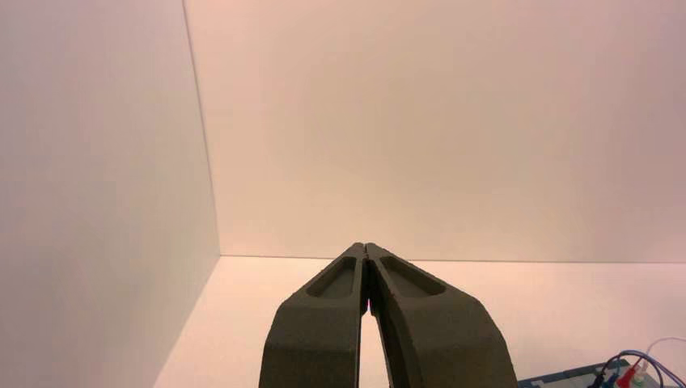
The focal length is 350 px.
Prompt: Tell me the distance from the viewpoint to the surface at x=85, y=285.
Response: It's roughly 14.0in from the lens.

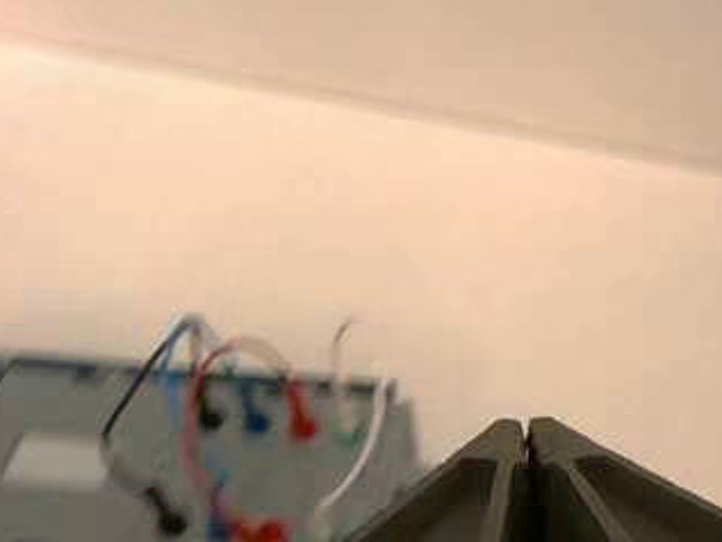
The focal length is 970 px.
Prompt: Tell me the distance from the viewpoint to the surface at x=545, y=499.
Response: It's roughly 4.7in from the lens.

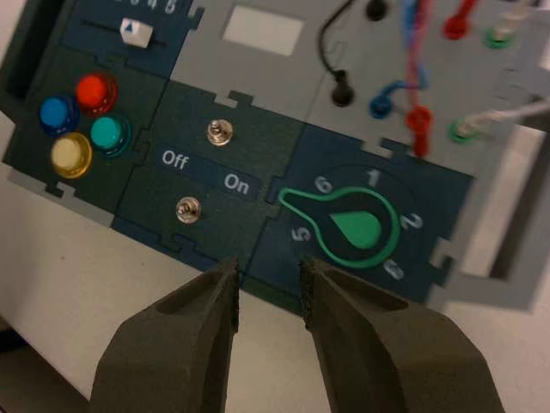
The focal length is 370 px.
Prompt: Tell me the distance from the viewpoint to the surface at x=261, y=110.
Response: It's roughly 9.0in from the lens.

